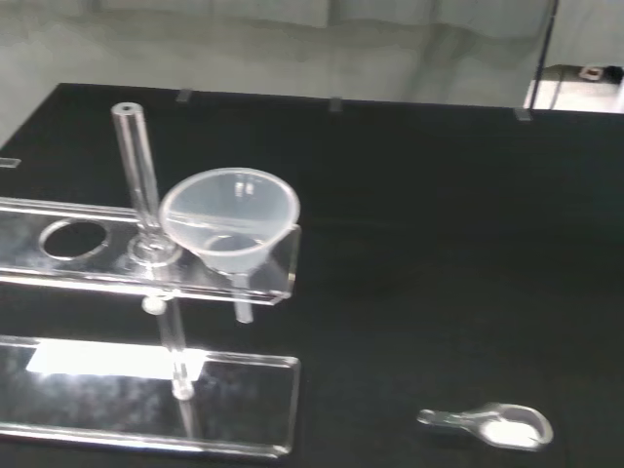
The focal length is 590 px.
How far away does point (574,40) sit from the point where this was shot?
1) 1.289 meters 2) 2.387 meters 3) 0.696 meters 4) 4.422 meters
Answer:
2) 2.387 meters
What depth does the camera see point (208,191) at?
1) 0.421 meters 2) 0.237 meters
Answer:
1) 0.421 meters
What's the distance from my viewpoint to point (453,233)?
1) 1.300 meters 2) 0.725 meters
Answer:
2) 0.725 meters
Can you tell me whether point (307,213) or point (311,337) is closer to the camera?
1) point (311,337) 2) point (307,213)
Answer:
1) point (311,337)
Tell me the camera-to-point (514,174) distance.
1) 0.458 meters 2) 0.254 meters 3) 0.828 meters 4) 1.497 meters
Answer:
3) 0.828 meters
